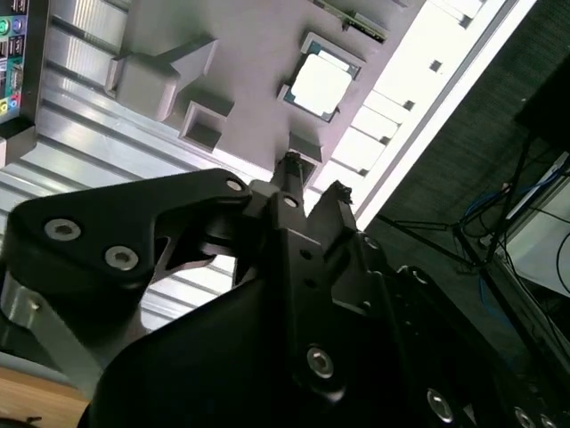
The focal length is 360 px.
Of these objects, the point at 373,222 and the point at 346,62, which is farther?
the point at 373,222

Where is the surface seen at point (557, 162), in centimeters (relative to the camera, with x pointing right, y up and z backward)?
(76.5, 13.8, -97.4)

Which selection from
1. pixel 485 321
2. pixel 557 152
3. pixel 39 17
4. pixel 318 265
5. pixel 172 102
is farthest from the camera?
pixel 485 321

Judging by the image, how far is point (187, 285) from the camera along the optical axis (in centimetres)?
46.9

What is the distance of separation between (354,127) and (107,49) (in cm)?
24.1

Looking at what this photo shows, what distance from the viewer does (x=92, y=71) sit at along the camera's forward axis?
329mm

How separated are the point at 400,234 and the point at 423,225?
95 mm

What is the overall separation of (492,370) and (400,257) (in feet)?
4.778

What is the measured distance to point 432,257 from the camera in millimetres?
1463

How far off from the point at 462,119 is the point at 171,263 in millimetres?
1285

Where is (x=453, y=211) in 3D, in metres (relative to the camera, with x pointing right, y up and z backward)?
(0.660, 0.002, -1.363)

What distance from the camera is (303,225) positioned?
10.9cm

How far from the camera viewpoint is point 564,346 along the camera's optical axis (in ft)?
3.113

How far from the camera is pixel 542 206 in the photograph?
45.99 inches

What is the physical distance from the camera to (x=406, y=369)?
70 mm

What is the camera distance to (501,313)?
1616 mm

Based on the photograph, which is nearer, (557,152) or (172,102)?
(172,102)

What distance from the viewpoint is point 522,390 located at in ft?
0.285

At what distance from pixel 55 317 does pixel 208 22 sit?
0.298 metres

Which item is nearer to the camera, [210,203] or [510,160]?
[210,203]

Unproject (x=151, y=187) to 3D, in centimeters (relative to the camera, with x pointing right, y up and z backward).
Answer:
(-3.4, 0.6, -9.2)

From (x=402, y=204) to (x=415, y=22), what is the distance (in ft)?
3.662

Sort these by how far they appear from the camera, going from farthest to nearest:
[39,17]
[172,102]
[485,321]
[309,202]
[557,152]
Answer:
[485,321]
[557,152]
[309,202]
[39,17]
[172,102]
